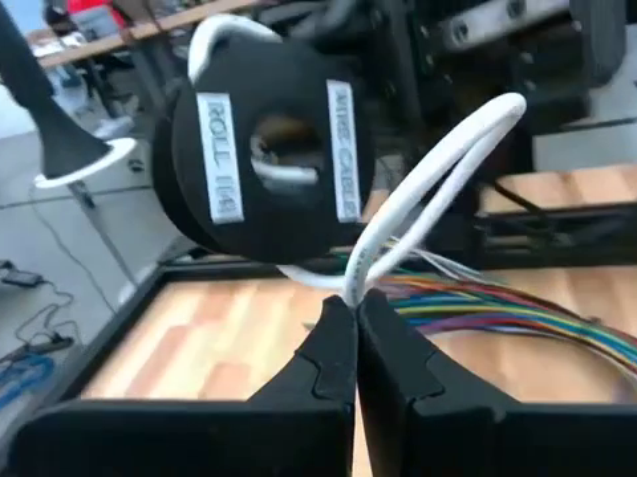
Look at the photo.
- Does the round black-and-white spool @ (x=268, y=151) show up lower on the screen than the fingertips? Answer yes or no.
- No.
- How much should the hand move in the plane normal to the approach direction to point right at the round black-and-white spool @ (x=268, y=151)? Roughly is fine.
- 26 millimetres left and 36 millimetres up to line up with the round black-and-white spool @ (x=268, y=151).
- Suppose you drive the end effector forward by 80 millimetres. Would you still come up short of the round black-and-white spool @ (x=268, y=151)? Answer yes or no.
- No
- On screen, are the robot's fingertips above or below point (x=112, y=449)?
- The robot's fingertips appear above point (x=112, y=449) in the camera image.
